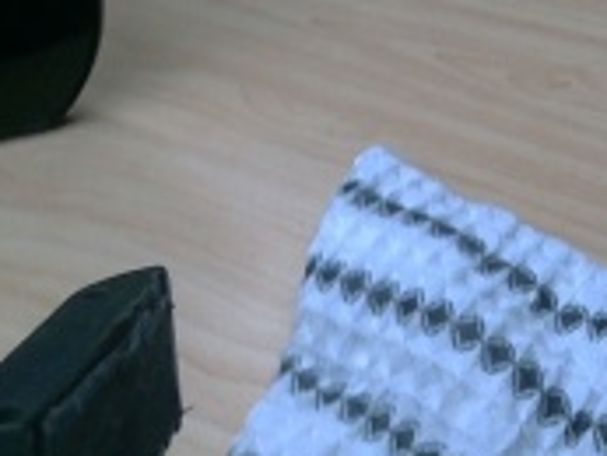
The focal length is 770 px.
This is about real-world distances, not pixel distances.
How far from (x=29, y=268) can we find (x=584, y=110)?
236 millimetres

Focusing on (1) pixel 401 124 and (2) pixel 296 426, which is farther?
(1) pixel 401 124

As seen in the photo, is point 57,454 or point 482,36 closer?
point 57,454

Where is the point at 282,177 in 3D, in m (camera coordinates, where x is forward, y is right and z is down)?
(0.324, -0.008, -0.021)

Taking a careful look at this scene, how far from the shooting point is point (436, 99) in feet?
1.110

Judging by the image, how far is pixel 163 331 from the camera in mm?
95

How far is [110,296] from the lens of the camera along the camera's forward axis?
0.091 meters

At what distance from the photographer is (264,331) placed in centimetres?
27.0

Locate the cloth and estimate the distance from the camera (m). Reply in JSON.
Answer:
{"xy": [489, 394], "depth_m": 0.206}

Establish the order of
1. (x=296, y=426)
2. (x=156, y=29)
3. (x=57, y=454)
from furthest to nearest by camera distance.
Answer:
(x=156, y=29), (x=296, y=426), (x=57, y=454)

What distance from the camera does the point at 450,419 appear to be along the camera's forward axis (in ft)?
0.685

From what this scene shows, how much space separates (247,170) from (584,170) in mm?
139

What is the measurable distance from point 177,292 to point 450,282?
11.0 centimetres

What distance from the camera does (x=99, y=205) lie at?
33.4 centimetres

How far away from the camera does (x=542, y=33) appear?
14.05 inches

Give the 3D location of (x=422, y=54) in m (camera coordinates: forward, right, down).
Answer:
(0.363, 0.058, -0.083)

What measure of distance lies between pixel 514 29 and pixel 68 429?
1.107 ft

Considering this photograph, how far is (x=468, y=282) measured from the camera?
230 millimetres
